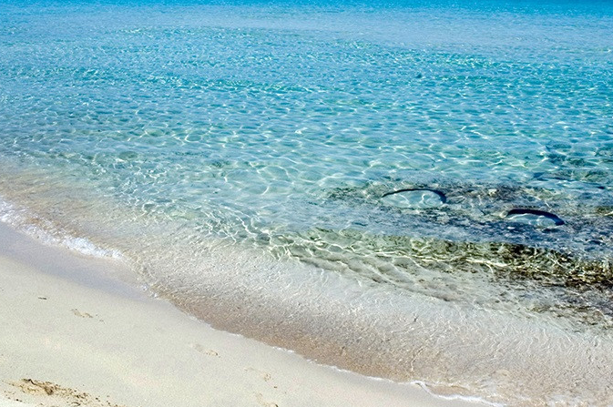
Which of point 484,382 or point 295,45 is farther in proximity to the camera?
point 295,45

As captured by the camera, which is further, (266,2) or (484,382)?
(266,2)

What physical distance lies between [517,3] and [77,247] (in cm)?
5103

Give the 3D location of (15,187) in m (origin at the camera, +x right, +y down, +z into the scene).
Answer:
(-3.49, -0.20, 8.26)

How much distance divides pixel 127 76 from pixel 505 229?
39.7ft

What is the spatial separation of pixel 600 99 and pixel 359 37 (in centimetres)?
1347

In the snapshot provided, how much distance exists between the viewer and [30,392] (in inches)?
156

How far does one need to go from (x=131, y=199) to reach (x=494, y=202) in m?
4.13

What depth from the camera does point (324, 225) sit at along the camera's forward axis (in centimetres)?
717

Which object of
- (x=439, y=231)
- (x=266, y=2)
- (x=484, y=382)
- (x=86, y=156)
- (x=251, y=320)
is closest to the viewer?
(x=484, y=382)

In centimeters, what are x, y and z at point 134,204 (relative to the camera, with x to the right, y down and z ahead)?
(-193, 1, 772)

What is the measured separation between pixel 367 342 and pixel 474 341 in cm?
77

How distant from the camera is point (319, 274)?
20.0ft

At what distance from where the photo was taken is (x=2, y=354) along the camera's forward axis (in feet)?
14.6

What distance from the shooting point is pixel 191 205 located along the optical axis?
7717 millimetres

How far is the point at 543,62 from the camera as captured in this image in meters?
19.6

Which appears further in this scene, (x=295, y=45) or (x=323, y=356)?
(x=295, y=45)

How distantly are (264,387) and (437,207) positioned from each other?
3909mm

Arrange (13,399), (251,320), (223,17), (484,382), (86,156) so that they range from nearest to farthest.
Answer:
(13,399) < (484,382) < (251,320) < (86,156) < (223,17)

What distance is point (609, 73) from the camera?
695 inches

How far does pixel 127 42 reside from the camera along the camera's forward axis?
79.5 feet

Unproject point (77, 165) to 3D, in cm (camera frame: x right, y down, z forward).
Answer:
(-304, -51, 914)

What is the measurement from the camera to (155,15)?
123ft
